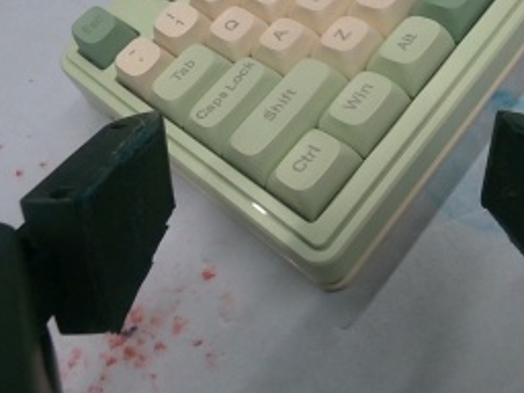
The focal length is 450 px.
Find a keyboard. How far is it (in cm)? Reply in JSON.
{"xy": [322, 260], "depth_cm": 11.6}
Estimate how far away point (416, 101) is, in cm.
12.8
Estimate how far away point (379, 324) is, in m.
0.123
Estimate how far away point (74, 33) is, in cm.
16.1
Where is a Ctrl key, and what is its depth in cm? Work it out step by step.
Position in the image: (312, 166)
Opposite edges: (287, 204), (337, 142)
Size in pixels = √((337 - 287)² + (204 - 142)²) = 80 px
True size ≈ 2.2 cm
Depth = focal length · true size / size in pixels = 450 · 2.2 / 80 = 12.4 cm
